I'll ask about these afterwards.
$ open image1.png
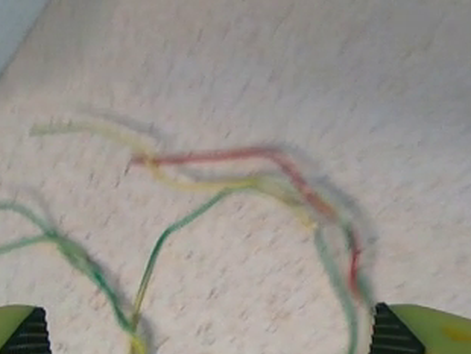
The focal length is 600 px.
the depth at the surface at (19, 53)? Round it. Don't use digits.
forty-nine centimetres

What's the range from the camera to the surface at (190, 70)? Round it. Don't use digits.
forty-three centimetres

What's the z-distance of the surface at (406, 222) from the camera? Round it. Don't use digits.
thirty-five centimetres

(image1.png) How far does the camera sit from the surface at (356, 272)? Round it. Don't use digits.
thirty-five centimetres

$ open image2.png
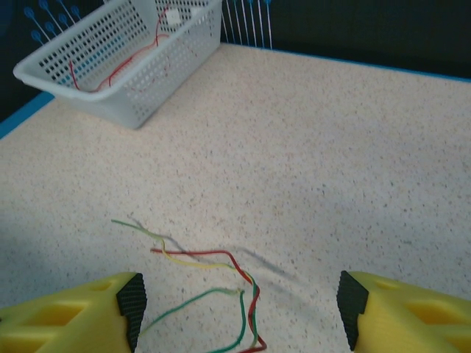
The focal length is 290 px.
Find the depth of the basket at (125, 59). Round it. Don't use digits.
sixty-four centimetres

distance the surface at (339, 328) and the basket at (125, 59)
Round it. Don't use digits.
sixty-five centimetres

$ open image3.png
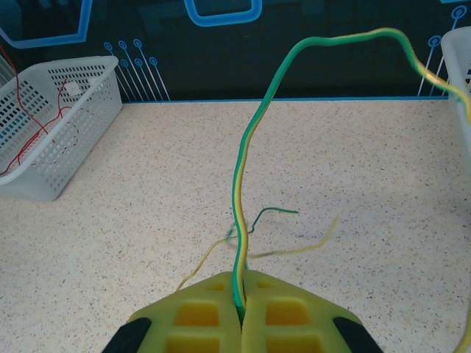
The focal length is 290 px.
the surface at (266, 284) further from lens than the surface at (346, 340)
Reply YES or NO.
YES

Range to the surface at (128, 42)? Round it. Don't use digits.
fifty-seven centimetres

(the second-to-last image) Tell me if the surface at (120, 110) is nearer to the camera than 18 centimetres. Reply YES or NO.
NO

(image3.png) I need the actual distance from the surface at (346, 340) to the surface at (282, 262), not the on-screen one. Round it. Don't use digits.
thirty-one centimetres

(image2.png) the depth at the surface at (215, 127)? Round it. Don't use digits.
forty-six centimetres

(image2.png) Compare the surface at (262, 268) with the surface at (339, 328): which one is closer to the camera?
the surface at (339, 328)

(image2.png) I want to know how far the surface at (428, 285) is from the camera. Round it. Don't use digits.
twenty-seven centimetres

